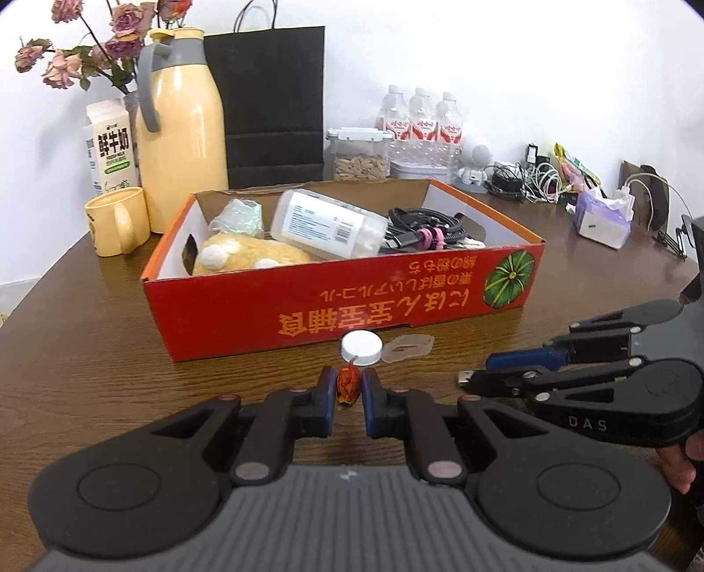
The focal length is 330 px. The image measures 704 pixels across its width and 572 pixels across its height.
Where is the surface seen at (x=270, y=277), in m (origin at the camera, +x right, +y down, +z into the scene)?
(-0.050, -0.010, 0.201)

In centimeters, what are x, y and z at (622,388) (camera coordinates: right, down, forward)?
(12.0, 4.2, 10.4)

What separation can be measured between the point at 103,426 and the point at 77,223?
71.2cm

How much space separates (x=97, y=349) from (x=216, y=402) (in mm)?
225

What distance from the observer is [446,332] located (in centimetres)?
26.2

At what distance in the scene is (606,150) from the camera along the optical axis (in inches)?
30.31

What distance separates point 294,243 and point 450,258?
0.116 m

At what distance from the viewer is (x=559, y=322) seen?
278mm

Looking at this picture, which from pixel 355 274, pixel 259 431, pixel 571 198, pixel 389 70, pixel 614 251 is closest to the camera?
pixel 259 431

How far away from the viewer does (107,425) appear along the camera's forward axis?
162 millimetres

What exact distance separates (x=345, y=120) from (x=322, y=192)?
1.076 feet

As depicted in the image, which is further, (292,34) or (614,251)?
(614,251)

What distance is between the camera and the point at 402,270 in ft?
0.745

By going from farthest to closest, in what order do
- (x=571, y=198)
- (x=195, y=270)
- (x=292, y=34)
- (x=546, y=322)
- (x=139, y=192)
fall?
(x=571, y=198)
(x=292, y=34)
(x=139, y=192)
(x=546, y=322)
(x=195, y=270)

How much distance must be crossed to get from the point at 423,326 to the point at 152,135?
1.364ft

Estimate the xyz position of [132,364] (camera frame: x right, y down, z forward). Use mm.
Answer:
(-170, 56, 213)

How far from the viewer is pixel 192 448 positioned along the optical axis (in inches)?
2.47

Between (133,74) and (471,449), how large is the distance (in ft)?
2.183

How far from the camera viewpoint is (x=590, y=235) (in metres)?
0.492

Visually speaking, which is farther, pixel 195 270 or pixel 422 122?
pixel 422 122

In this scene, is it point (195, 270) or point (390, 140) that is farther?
point (390, 140)

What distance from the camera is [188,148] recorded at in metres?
0.380

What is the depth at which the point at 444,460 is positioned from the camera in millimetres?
62
